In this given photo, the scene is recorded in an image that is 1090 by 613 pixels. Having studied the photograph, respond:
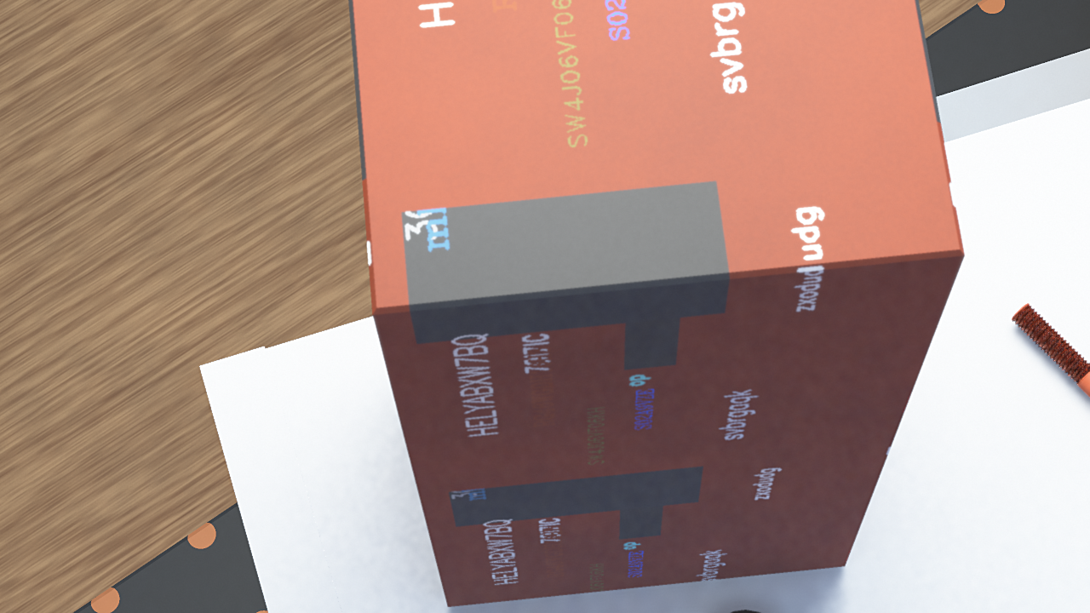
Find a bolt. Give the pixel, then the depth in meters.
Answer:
[1054,346], 0.530 meters

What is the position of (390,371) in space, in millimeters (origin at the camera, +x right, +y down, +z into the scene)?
(-25, 11, 369)

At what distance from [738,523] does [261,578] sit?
11.7 centimetres

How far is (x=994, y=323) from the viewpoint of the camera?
539mm

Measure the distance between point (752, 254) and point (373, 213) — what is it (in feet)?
0.194

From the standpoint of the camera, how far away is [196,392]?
5.394ft

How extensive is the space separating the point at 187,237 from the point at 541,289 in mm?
1371

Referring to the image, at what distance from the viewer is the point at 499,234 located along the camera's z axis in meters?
0.349

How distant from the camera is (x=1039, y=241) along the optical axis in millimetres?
547

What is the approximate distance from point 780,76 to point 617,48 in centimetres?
2.6

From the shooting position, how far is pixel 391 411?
535 mm

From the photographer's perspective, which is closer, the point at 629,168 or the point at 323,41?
the point at 629,168

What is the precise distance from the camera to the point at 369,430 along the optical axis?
0.533 metres

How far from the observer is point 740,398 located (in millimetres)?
400

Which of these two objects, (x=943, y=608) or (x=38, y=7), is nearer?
(x=943, y=608)

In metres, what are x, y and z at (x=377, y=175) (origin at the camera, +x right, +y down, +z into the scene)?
(-0.026, -0.020, 0.353)

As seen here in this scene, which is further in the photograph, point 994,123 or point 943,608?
point 994,123

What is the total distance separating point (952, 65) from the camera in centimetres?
92.5
